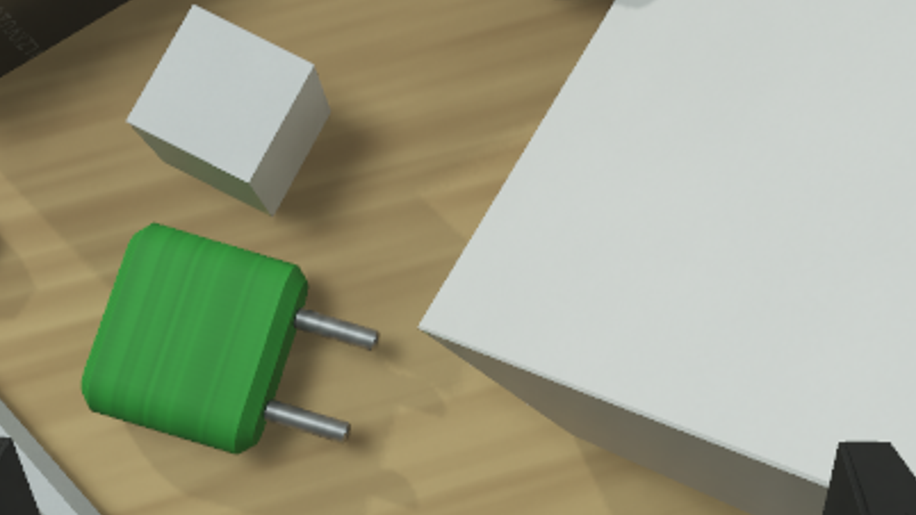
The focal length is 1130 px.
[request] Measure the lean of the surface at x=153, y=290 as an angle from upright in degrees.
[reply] 90
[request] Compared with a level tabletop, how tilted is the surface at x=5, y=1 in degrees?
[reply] 90
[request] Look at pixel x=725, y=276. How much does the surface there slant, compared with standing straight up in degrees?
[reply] 38
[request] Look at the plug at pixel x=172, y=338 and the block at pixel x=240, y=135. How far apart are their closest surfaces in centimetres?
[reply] 1
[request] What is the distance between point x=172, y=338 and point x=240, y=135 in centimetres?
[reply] 4
